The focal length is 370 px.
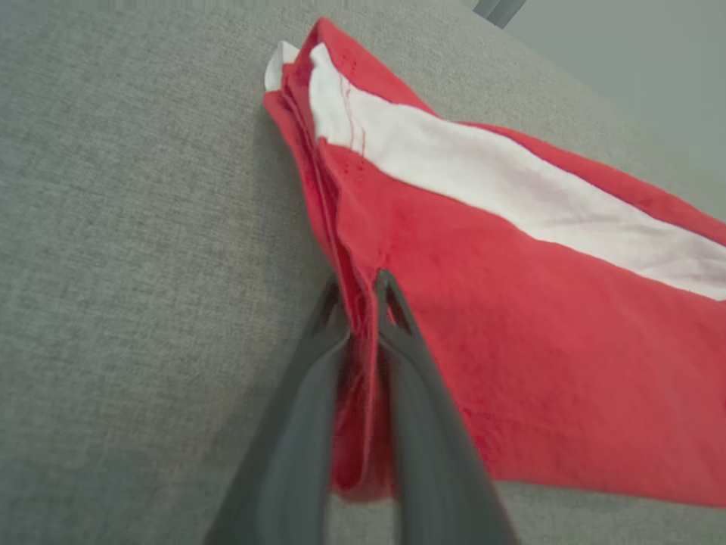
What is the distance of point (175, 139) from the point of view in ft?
0.383

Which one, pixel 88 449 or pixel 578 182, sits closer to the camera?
pixel 88 449

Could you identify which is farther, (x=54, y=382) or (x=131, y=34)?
(x=131, y=34)

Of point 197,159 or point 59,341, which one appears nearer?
point 59,341

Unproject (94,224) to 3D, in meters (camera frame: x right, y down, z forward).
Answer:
(-0.074, -0.013, 0.097)

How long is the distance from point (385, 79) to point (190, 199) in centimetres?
10.5

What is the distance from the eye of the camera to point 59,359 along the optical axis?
0.084m

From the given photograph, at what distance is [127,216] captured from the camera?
102mm

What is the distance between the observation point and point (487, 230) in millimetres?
154

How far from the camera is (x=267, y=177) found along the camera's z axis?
12.8 centimetres

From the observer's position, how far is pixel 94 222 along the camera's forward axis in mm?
97

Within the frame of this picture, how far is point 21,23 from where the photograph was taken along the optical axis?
107mm

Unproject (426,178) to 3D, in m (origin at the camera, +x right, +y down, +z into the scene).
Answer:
(0.027, -0.039, 0.154)

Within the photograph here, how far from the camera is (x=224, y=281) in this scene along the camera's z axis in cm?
10.9

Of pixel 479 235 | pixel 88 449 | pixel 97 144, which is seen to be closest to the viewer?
pixel 88 449

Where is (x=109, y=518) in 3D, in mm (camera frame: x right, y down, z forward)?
(-57, 56, 80)

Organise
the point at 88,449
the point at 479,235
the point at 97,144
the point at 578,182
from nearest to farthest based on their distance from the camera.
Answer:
the point at 88,449 → the point at 97,144 → the point at 479,235 → the point at 578,182

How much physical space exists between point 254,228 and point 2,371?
72 millimetres

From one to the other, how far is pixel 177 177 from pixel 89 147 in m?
0.026

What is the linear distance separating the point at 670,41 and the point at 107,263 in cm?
84.8

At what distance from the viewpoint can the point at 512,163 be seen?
0.585 ft

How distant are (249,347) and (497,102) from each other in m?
0.203

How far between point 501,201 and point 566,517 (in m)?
0.130
